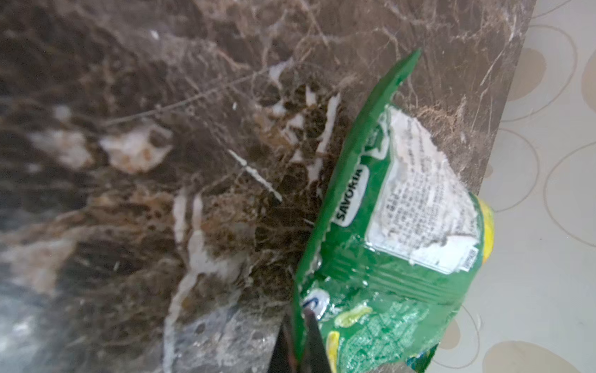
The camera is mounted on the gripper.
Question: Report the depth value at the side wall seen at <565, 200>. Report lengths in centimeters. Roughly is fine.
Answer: Around 26 centimeters.

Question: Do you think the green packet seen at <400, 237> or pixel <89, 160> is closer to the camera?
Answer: Pixel <89, 160> is closer to the camera.

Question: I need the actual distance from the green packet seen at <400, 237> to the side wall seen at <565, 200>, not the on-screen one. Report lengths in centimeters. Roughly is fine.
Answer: The distance is about 30 centimeters.

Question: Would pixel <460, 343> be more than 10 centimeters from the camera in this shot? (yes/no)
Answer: yes

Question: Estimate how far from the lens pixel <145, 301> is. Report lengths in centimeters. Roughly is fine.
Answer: About 8 centimeters.

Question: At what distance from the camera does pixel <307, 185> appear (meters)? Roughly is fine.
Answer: About 0.11 meters.

